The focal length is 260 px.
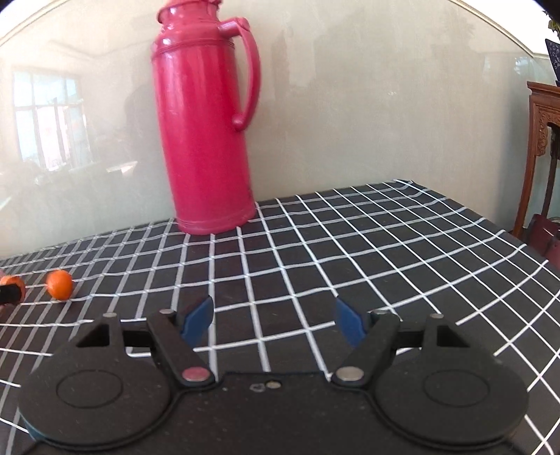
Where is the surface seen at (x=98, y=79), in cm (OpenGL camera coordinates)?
(-32.6, 29.6, -33.3)

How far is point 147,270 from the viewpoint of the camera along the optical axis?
11.82 inches

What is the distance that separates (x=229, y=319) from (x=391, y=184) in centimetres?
44.8

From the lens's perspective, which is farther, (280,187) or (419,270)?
(280,187)

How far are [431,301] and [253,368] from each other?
6.58 inches

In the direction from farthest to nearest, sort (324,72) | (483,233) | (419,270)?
(324,72)
(483,233)
(419,270)

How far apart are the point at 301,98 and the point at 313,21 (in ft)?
0.557

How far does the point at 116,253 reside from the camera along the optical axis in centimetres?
34.7

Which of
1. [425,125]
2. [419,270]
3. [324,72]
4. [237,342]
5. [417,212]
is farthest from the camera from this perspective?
[425,125]

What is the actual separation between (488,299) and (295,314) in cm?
19.4

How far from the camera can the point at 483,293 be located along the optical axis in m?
0.195

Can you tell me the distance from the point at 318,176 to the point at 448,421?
0.499m

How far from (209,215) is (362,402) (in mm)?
348

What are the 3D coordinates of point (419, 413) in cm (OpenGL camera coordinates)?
(3.0, -3.7, -3.9)

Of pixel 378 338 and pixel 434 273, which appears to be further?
pixel 434 273

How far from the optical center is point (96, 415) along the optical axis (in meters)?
0.035

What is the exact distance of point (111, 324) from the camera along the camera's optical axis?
0.075 m

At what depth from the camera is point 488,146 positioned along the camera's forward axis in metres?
0.560

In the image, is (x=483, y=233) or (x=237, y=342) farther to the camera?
(x=483, y=233)

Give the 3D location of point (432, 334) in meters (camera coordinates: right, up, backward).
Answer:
(0.052, -0.031, -0.070)

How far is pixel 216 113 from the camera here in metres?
0.316

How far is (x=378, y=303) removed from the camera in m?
0.216

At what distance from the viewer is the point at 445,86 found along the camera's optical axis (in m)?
0.464
